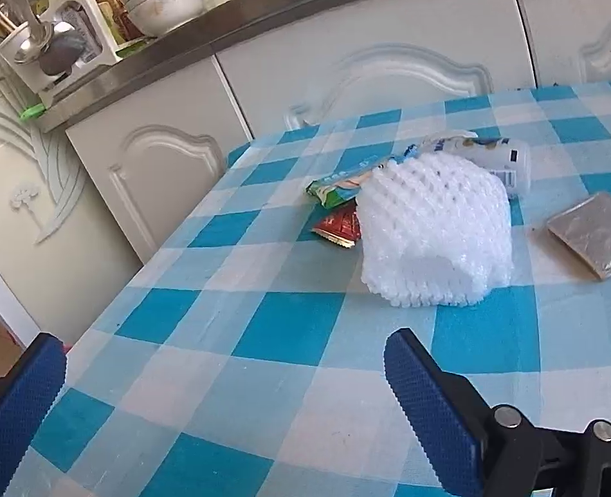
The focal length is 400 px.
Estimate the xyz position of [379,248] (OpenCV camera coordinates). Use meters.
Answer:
(0.036, 0.000, 0.193)

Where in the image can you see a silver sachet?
(603, 234)

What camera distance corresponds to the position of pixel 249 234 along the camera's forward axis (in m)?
0.343

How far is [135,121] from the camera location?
61.5 centimetres

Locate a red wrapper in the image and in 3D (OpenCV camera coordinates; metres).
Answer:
[339,227], at (0.024, -0.015, 0.283)

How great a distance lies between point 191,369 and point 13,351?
1910mm

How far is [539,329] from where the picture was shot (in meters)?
0.172

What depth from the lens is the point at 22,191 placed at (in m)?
0.668

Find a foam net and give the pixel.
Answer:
[435, 234]

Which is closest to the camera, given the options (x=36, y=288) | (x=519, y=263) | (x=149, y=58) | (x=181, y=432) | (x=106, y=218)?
(x=181, y=432)

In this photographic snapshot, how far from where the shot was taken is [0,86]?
60.3 centimetres

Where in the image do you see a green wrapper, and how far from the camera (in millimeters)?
(339, 188), 281 millimeters

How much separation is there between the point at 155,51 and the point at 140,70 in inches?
1.80

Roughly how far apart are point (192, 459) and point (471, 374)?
13.9cm

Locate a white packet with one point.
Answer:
[494,158]

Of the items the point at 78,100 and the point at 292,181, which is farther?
the point at 78,100

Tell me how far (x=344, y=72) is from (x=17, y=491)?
0.542 m

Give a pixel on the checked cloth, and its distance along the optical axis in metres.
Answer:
(256, 442), 0.174 metres

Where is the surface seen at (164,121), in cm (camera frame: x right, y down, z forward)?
(-22.8, -21.0, 59.9)

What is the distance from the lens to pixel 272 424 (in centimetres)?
18.0

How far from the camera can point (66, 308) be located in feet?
2.460

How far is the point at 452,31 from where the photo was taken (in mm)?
401

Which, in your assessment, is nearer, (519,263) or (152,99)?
(519,263)
